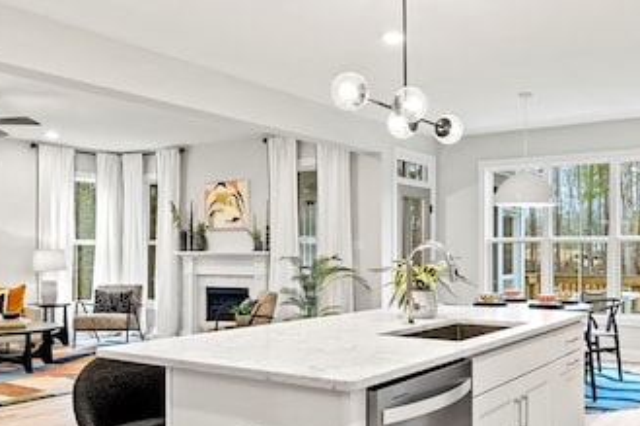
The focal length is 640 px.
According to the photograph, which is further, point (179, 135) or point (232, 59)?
point (179, 135)

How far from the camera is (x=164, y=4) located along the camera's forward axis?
4.27 meters

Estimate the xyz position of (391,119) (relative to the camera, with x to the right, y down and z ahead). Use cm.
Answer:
(37, -46, 323)

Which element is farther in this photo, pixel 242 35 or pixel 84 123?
pixel 84 123

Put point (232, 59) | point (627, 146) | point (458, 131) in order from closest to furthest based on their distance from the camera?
point (458, 131)
point (232, 59)
point (627, 146)

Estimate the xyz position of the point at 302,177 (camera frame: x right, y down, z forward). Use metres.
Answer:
(-0.18, -0.42, 8.29)

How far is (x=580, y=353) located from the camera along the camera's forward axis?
3338 millimetres

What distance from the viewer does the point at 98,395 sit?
8.37 feet

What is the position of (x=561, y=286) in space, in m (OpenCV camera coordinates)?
(2.94, 0.89, 7.45)

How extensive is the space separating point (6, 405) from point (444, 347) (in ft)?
15.3

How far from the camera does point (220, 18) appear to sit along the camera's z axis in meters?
4.45

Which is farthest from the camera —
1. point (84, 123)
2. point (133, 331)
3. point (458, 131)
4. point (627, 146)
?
point (133, 331)

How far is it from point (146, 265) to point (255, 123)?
4.93 m

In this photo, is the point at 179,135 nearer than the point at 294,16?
No

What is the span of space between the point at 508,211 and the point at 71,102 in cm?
503

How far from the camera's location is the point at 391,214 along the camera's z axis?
7.54m

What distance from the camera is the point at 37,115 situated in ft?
26.4

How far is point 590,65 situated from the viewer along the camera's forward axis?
5041 millimetres

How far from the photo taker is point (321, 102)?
661 cm

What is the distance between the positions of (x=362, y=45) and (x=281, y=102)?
1599 mm

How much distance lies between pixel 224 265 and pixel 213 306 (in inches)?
24.2

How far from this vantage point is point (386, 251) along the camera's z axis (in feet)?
24.5

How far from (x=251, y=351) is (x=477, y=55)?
11.3 ft
